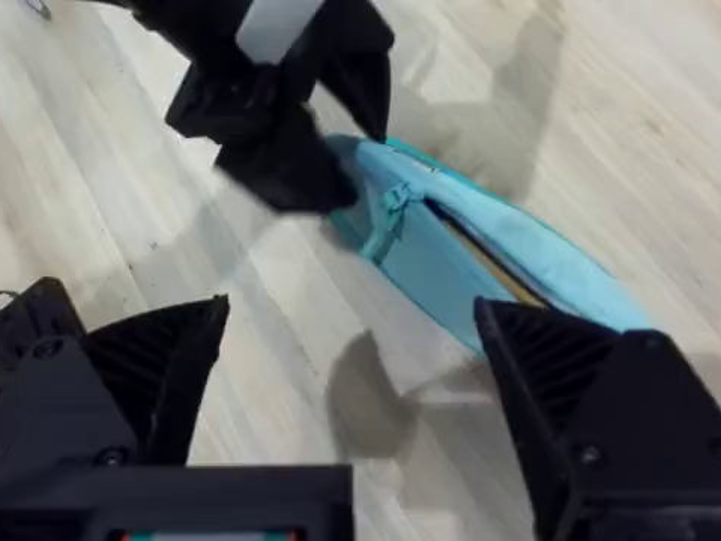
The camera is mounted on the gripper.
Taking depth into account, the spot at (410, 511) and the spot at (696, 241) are 254 mm apart.
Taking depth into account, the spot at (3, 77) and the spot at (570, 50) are 507 mm apart.
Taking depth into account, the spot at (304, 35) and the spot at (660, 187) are 255 mm apart.
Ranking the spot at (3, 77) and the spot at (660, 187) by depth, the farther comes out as the spot at (3, 77).
